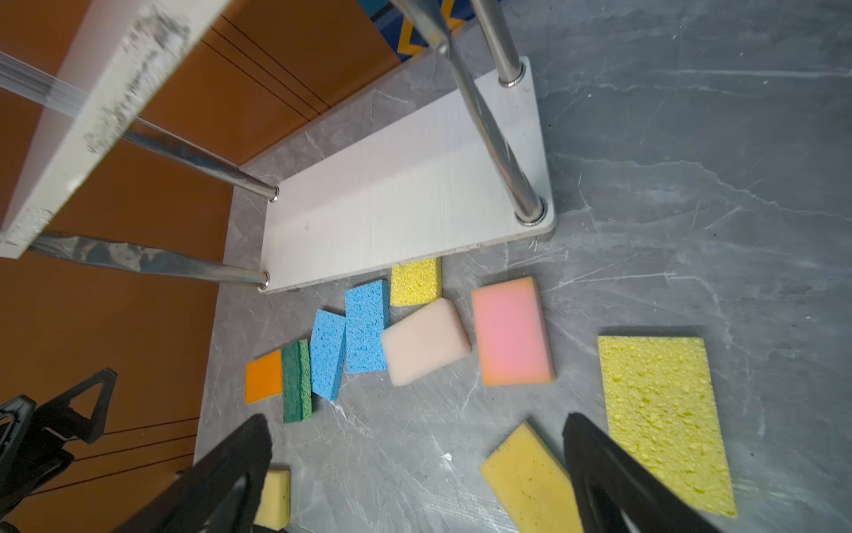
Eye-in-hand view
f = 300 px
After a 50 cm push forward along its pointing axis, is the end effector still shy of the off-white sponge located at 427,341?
No
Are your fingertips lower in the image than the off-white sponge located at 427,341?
Yes
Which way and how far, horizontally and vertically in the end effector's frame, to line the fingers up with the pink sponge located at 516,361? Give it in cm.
10.7 cm to the right, 14.1 cm down
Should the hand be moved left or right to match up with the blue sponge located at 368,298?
Left
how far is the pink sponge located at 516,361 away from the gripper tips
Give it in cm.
Roughly 24.4 cm
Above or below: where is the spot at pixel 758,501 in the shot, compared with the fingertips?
Below
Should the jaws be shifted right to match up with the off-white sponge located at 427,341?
Yes
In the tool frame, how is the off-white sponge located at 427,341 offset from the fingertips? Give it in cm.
1.8 cm to the right, 16.8 cm down, 22.9 cm forward
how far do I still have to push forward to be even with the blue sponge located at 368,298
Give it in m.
Roughly 0.322 m
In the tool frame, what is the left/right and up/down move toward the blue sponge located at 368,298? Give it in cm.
6.8 cm to the left, 17.0 cm down
